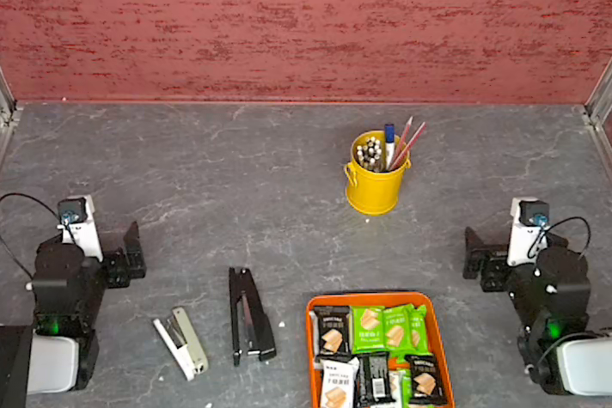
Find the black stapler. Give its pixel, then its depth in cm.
(253, 331), 91.1 cm
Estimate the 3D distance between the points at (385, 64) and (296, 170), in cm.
26.9
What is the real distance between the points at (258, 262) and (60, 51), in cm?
55.6
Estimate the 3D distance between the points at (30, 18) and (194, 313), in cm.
60.5
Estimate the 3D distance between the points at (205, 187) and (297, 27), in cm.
33.4
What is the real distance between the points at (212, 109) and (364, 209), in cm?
37.6
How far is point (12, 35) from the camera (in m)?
1.16
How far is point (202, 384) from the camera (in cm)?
88.9
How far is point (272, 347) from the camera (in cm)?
89.9
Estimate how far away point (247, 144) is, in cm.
117.8
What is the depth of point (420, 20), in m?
1.12
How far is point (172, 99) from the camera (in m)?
1.26
